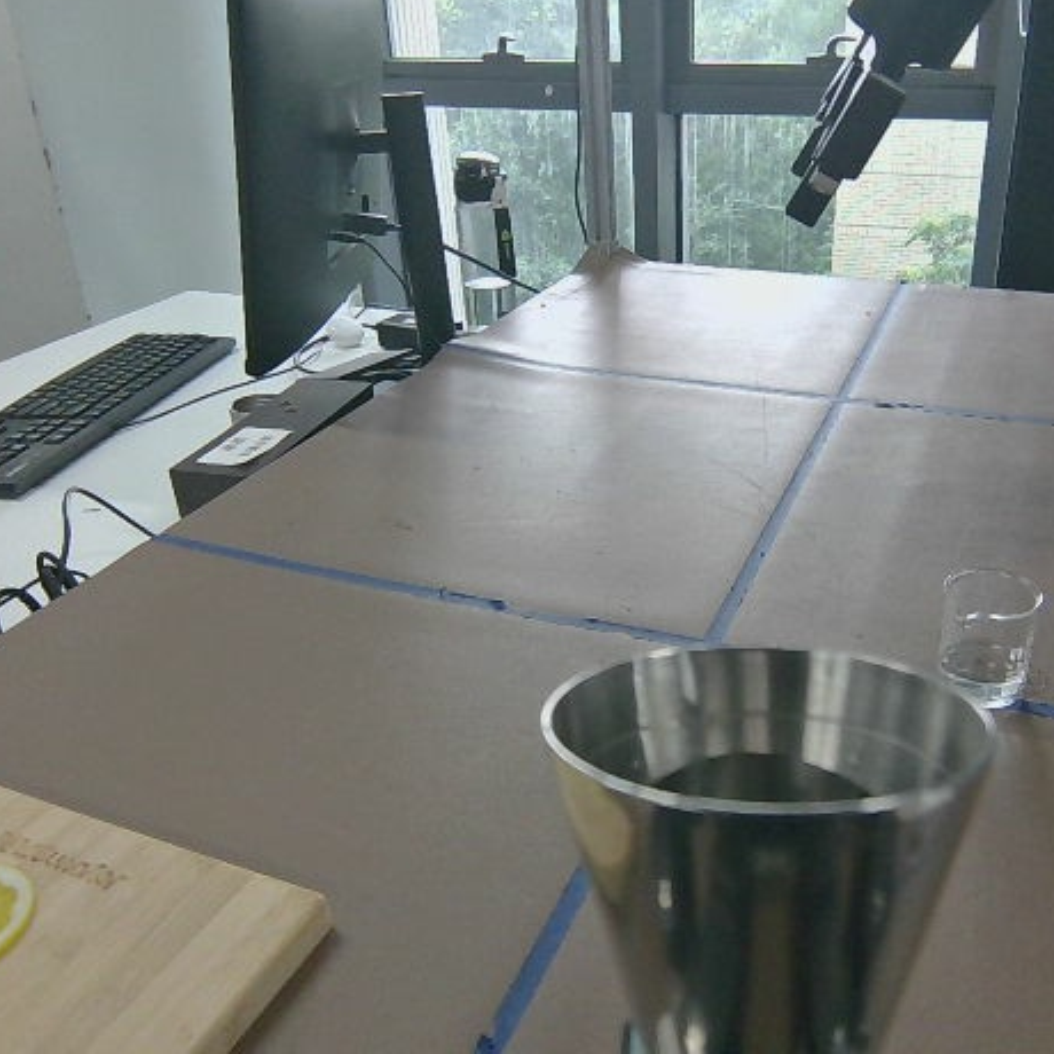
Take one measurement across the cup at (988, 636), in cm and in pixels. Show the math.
Physical span ≈ 4.6 cm
Opposite edges: (939, 632), (1031, 641)
Span in the image = √((1031 - 939)² + (641 - 632)²) = 92 px
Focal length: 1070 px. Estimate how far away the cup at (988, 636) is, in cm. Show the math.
Distance from the camera = focal length × physical span / span in the image = 1070 × 4.6 / 92 = 53.5 cm
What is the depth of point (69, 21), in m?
2.01
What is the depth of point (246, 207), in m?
0.85
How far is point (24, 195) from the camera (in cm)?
205.7
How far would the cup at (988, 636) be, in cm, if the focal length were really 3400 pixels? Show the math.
Distance from the camera = focal length × physical span / span in the image = 3400 × 4.6 / 92 = 170.0 cm
